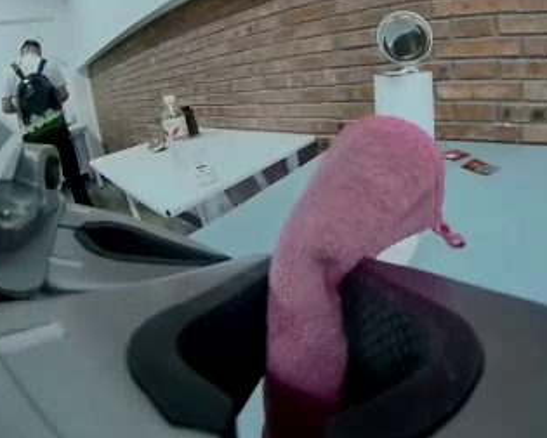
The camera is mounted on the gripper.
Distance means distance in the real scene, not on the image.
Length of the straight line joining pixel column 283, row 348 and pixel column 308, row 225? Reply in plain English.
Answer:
Estimated: 4.6 cm.
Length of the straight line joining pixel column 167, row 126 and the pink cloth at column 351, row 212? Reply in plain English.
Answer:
Estimated: 75.9 cm.
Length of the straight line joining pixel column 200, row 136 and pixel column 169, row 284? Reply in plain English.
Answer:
Estimated: 120.6 cm.
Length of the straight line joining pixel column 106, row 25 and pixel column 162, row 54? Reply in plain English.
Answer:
Estimated: 77.4 cm.
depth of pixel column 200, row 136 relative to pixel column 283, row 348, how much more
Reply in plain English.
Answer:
It's 107.9 cm deeper.
